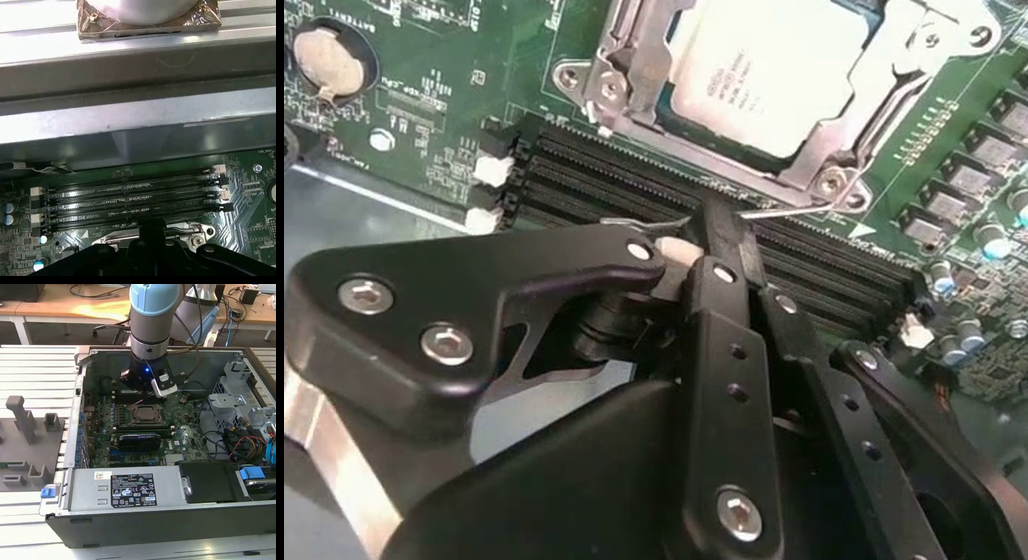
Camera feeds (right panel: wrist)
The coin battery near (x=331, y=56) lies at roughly seven inches from the camera.
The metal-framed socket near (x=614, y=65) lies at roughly six inches from the camera.
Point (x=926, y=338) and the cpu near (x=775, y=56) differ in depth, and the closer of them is the cpu near (x=775, y=56).
